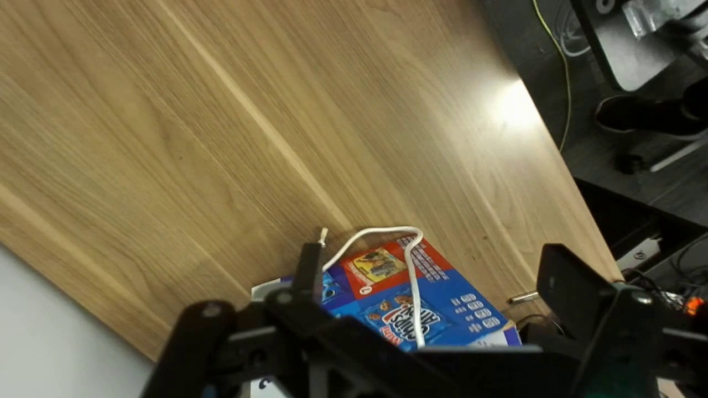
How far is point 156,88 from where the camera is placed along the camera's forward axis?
1.455 feet

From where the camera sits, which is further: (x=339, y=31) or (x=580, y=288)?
(x=339, y=31)

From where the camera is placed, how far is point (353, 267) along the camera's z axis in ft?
1.653

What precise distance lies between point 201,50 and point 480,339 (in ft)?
1.318

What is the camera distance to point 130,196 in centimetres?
47.6

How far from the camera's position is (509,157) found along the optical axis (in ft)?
1.780

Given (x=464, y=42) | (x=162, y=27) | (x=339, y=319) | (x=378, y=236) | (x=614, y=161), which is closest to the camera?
(x=339, y=319)

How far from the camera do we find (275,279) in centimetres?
54.3

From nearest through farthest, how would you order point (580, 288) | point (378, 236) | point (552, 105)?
1. point (580, 288)
2. point (378, 236)
3. point (552, 105)

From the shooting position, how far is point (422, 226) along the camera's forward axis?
0.552 m

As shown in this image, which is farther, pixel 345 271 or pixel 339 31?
pixel 345 271

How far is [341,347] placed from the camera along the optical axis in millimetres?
87

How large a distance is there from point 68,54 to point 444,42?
40.8 cm

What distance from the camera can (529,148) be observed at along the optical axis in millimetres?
543

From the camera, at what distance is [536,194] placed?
0.567 meters

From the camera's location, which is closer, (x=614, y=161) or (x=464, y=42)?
(x=464, y=42)

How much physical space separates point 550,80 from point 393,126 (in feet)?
3.862

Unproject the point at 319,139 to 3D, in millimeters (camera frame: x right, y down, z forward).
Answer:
(-44, -76, 491)

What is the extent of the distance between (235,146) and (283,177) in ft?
0.218

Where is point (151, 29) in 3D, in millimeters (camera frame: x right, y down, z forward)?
(-214, -181, 425)

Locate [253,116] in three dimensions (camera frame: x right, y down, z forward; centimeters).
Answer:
(-11.9, -9.9, 47.0)

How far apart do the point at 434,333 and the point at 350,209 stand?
8.52 inches

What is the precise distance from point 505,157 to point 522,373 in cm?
49.1
